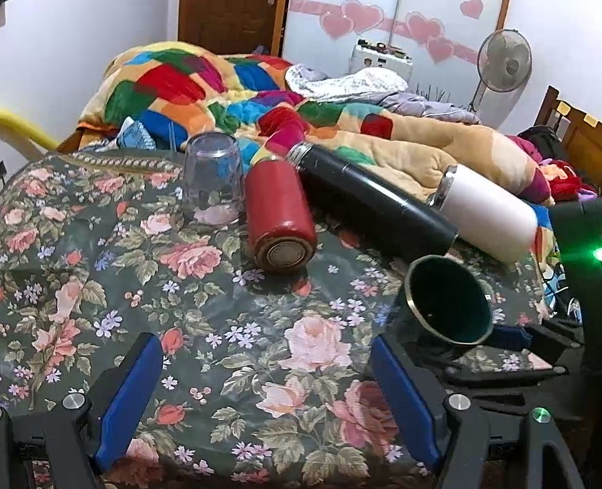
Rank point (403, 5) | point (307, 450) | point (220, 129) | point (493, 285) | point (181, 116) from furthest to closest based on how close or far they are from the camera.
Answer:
point (403, 5) → point (220, 129) → point (181, 116) → point (493, 285) → point (307, 450)

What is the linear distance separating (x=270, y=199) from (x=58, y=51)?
160.0 centimetres

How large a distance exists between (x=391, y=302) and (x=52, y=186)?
0.589 meters

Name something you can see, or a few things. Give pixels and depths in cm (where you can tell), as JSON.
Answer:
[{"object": "black flask", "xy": [374, 201], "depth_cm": 31.8}, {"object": "red flask", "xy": [279, 214], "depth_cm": 27.2}, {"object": "white flask", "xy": [490, 211], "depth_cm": 32.8}, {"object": "clear glass", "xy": [213, 178]}, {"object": "patchwork quilt", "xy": [215, 88], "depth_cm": 76.6}, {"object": "floral table", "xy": [215, 334], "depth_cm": 24.4}]

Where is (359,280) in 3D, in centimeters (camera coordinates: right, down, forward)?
(5.8, 3.5, 30.9)

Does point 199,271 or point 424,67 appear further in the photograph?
point 424,67

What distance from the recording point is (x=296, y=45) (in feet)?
6.042

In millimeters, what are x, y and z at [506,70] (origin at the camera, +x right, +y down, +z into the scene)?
(1238, -1010, 1344)

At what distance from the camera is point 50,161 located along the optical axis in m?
0.506

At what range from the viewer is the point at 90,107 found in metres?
0.657

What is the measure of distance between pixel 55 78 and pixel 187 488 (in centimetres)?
170.7

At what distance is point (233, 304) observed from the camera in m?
0.268

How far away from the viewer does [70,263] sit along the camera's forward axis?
0.287m

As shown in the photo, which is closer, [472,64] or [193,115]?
[193,115]

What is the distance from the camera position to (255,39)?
7.499 ft

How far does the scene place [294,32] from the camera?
1778 mm

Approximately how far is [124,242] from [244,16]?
2690 millimetres

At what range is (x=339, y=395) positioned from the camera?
225 millimetres
